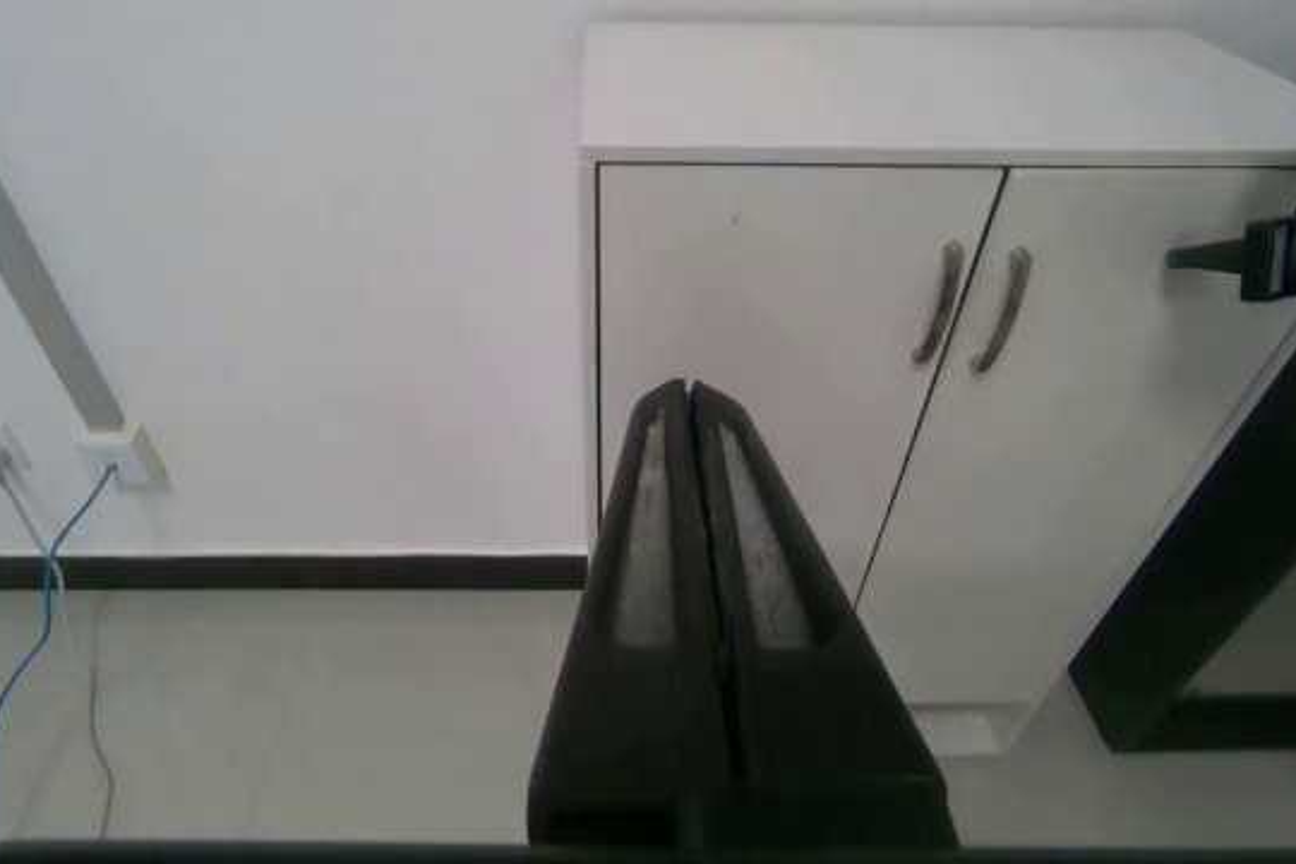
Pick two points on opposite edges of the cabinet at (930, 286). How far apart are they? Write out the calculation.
Physical size: about 65.1 cm
Edges: (586, 42), (1197, 476)
Apparent size = sqrt((1197 - 586)^2 + (476 - 42)^2) = 749 px
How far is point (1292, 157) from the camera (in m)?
0.504
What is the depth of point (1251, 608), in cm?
82.1
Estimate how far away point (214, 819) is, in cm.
100.3
